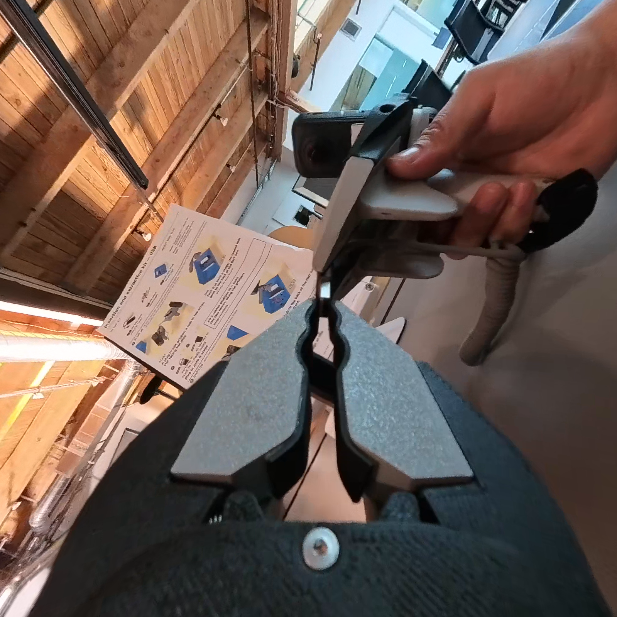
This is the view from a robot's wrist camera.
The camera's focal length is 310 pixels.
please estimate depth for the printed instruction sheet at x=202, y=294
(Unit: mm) It's about 551 millimetres away.
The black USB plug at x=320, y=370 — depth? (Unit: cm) Somewhere near 29.3 centimetres.
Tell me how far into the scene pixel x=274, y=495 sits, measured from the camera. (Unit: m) That's 0.071 metres.
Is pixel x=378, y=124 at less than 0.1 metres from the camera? No.
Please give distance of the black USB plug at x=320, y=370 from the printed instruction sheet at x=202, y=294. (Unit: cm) Just about 33.3 centimetres.
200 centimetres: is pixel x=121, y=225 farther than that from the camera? Yes.
